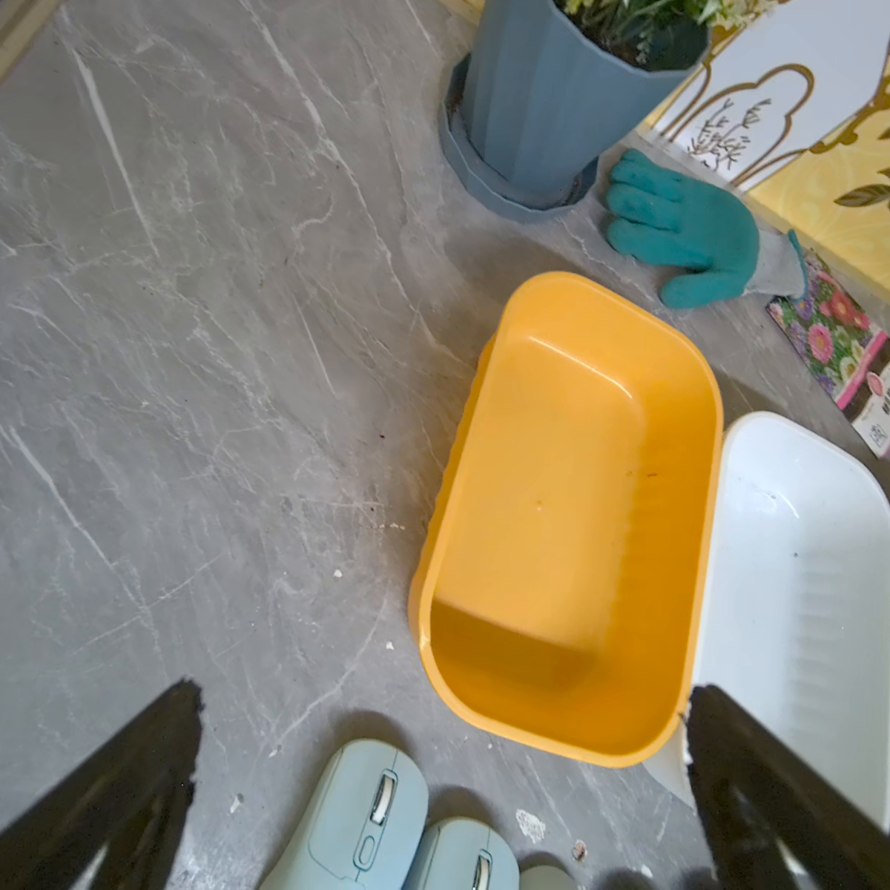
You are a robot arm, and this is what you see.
[request] how much left or right till im lined up with the orange box at [558, 582]
No need to be exact. Answer in a sentence.
[reply] It comes to 8 centimetres to the right.
[request] What's the forward offset of the orange box at [558, 582] from the fingertips along the tool axis? No need to be exact. Tell me briefly.
[reply] Roughly 19 centimetres ahead of the tips.
